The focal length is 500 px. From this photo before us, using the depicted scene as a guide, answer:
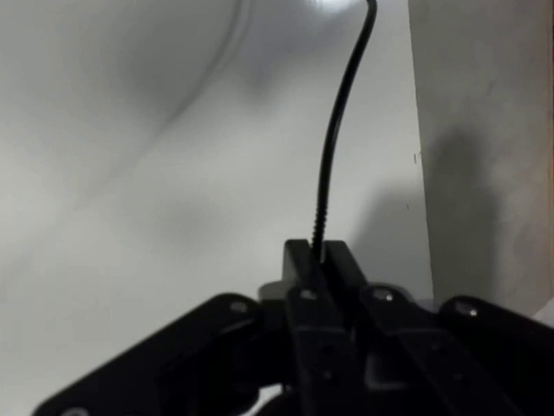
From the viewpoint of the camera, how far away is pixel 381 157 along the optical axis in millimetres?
367

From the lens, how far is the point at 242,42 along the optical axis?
0.312m

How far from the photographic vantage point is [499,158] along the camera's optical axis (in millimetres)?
429

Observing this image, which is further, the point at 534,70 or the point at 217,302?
the point at 534,70

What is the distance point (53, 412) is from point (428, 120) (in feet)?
1.177

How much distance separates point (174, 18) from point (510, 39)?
28.6cm

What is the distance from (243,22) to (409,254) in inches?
8.03

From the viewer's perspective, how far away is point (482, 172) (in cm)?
42.1

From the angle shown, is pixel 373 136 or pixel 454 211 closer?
pixel 373 136

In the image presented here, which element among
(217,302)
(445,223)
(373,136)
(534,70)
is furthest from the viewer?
(534,70)

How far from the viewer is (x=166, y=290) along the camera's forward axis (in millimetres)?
295

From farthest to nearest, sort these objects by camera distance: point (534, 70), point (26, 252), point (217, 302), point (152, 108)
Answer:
1. point (534, 70)
2. point (152, 108)
3. point (26, 252)
4. point (217, 302)

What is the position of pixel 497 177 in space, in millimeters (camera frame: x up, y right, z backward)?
(25, 179, -429)

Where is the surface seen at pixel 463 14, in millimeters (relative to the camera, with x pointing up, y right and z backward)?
(149, 142, -404)

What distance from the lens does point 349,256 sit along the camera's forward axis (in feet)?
0.511

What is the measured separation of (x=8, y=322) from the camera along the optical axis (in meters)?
0.254

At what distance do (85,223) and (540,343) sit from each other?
22.9 cm

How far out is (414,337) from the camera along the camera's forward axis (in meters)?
0.105

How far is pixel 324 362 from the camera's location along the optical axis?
0.094 m

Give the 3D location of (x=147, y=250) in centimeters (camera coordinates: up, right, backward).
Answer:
(-2.5, -7.6, -28.9)

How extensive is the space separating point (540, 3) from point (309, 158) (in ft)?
0.865

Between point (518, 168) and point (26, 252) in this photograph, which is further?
point (518, 168)

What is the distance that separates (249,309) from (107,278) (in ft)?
0.608
